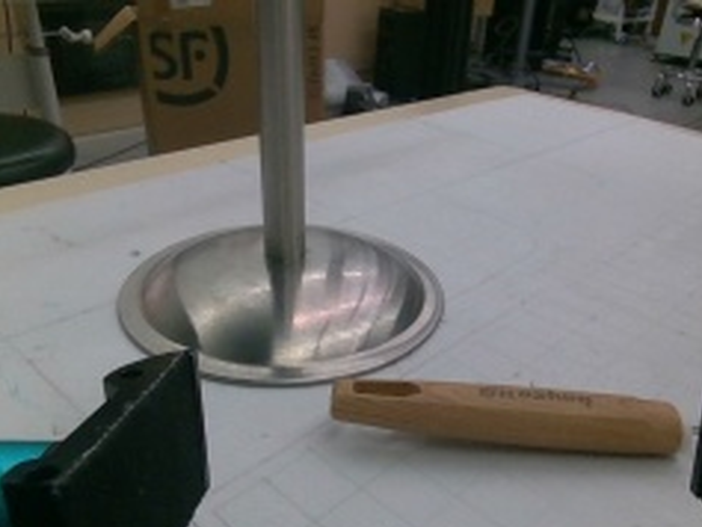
### how wide the object at (507, 415) is? No need to be exact.
0.02 meters

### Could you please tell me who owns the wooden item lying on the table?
I'm sorry, but I can't tell from the photo who owns it.

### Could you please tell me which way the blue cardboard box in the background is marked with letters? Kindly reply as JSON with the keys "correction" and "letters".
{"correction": "The cardboard box is brown, not blue.", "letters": "SF"}

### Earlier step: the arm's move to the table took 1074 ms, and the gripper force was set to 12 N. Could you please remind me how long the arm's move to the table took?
The arm's move to the table took 1074 ms.

### What's the range from the camera to the object at (507, 415)? No need to be exact.
0.22 meters

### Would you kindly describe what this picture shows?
A round, shiny metal base with an upright pole stands on a white work surface beside a light wooden handle, with dark gripper parts at the edges and a cluttered room behind.

